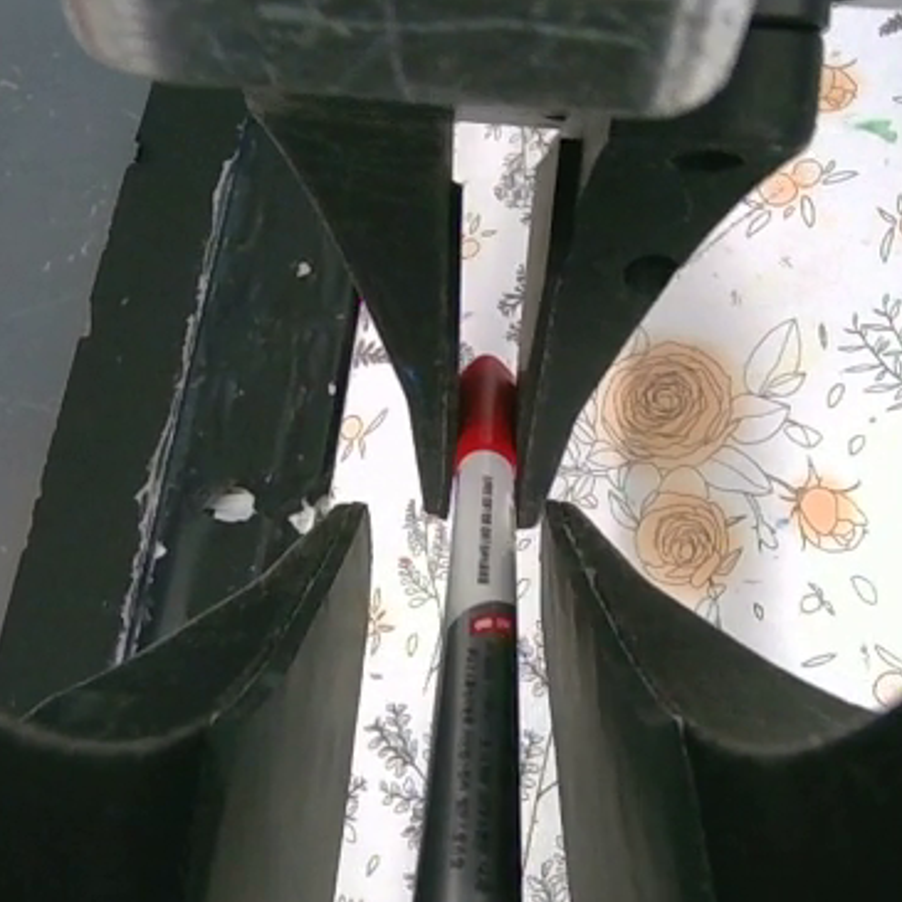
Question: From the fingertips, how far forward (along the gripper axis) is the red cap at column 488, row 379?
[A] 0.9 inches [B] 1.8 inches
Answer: B

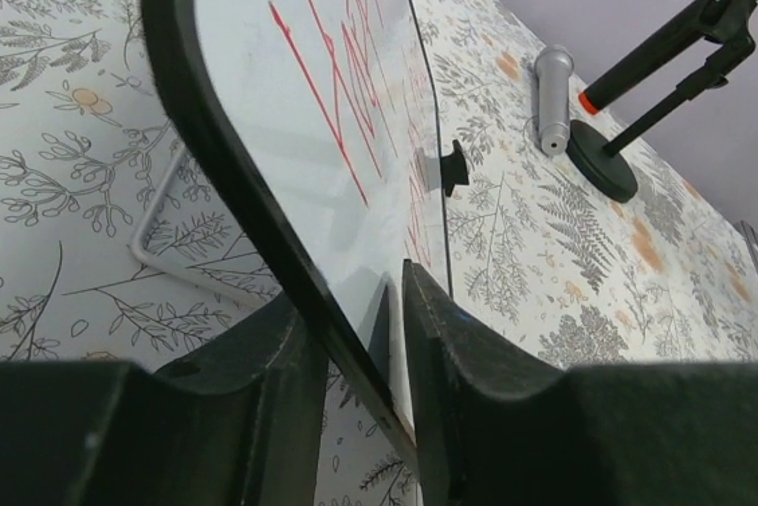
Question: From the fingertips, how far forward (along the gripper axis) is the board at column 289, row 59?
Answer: 0.2 inches

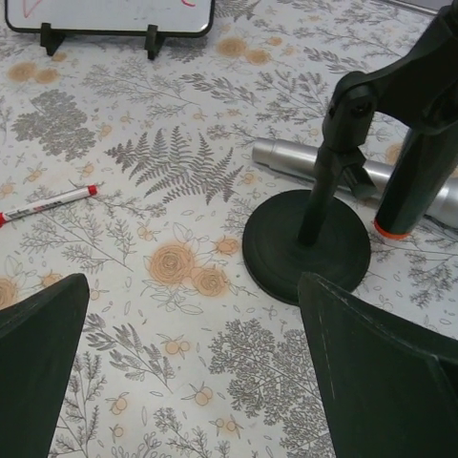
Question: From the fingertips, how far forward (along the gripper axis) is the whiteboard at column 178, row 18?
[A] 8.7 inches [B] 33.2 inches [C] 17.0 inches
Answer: C

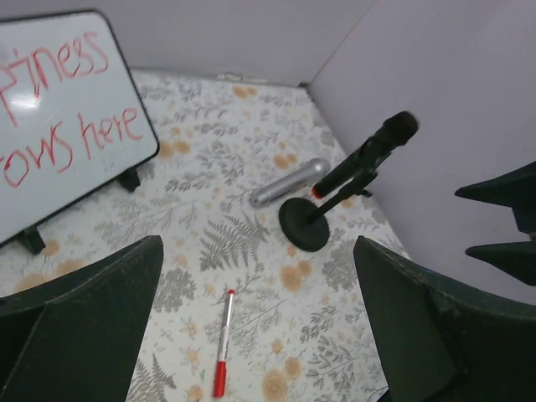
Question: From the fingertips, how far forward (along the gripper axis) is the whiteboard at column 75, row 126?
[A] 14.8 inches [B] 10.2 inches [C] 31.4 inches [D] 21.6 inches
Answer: B

